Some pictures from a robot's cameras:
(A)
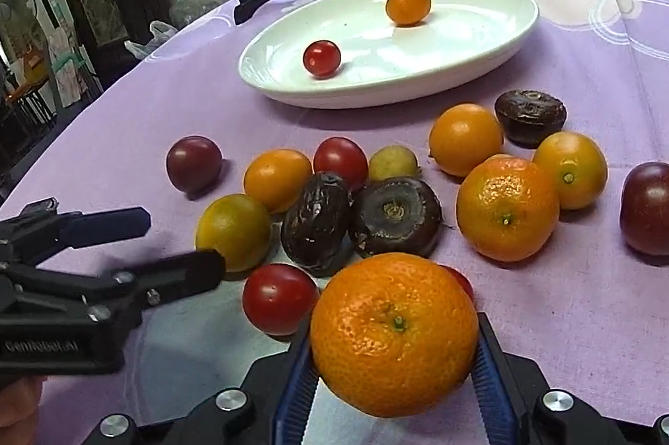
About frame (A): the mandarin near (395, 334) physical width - 4.3 cm
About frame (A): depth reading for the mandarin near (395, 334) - 9.2 cm
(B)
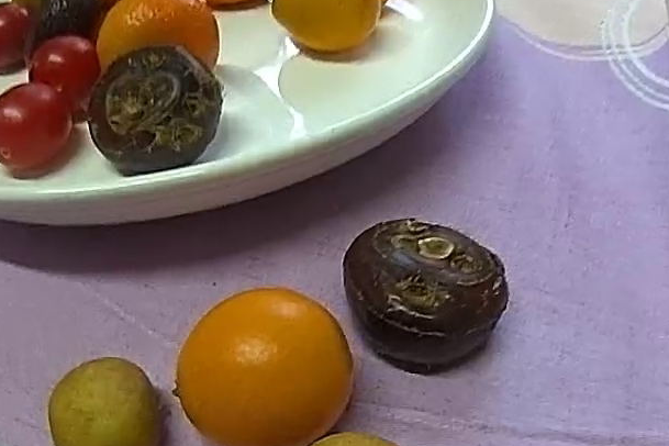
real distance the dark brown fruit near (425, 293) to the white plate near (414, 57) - 12.8 cm
